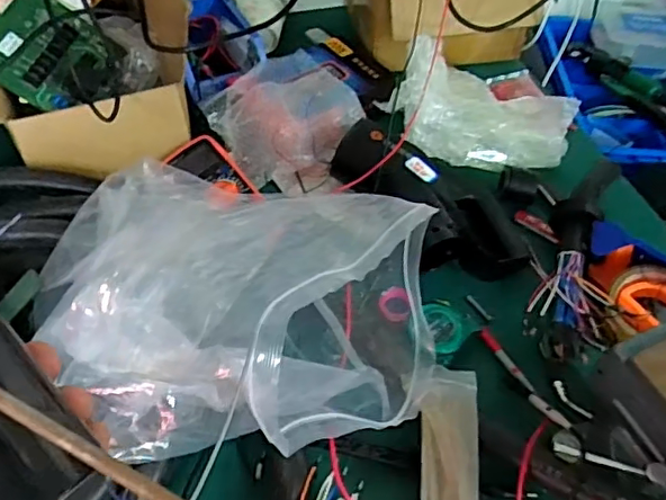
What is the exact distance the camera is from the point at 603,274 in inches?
28.67

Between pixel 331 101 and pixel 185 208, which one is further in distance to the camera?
pixel 331 101

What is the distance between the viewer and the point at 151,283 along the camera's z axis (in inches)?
22.84

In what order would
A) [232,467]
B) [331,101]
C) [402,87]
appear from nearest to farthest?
[232,467], [402,87], [331,101]

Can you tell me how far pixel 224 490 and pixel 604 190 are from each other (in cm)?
58.0

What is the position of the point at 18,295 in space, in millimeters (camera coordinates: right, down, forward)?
(-276, 40, 556)

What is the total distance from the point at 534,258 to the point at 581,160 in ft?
0.560

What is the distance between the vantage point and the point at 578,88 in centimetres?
118.2

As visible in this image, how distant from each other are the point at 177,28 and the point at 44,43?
0.611 feet

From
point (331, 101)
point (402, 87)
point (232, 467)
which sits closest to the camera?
point (232, 467)

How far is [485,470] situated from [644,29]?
1.001 metres

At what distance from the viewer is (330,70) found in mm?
882

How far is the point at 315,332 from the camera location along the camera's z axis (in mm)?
574

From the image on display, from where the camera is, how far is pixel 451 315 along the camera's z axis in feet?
2.219

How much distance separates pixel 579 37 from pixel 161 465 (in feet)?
3.605

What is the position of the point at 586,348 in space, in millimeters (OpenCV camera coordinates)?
(267, 104, 668)

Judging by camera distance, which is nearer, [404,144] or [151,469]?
[151,469]

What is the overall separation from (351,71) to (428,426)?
1.678 ft

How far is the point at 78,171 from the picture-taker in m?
0.758

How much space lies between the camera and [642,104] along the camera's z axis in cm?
106.2

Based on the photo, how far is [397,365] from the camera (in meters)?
0.620

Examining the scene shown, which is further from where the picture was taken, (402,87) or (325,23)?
(325,23)

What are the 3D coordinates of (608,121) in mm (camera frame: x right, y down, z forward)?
(476, -223, 1096)
